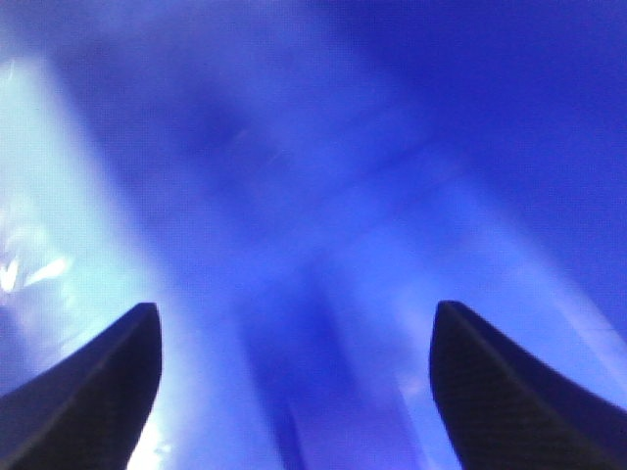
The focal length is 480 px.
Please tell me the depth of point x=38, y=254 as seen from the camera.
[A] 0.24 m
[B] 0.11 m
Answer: A
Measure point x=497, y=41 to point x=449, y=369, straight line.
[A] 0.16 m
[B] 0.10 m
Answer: A
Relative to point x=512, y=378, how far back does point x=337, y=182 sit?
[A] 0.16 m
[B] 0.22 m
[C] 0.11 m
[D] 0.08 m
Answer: B
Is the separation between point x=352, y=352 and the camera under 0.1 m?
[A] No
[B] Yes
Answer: A
